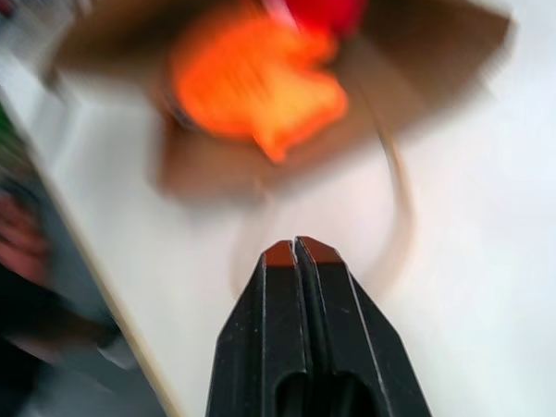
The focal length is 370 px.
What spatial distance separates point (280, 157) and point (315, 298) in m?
0.14

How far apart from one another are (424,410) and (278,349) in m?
0.02

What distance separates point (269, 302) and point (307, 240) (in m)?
0.03

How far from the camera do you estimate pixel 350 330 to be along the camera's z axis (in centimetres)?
6.2

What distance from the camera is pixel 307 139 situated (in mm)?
199

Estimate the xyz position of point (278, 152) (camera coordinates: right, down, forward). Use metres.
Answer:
(0.000, -0.030, 0.192)

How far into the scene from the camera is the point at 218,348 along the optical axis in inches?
2.43

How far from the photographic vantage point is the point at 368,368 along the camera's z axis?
5.7 cm

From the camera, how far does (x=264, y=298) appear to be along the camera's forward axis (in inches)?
2.68

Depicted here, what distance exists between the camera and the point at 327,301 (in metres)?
0.07

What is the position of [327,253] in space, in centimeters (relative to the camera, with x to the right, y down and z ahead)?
(1.1, 1.0, 8.1)

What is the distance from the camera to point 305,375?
5.6cm

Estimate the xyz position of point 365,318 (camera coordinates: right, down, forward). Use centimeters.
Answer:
(1.5, 1.9, 6.4)

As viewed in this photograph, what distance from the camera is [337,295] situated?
6.7 centimetres

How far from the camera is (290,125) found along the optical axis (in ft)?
0.61
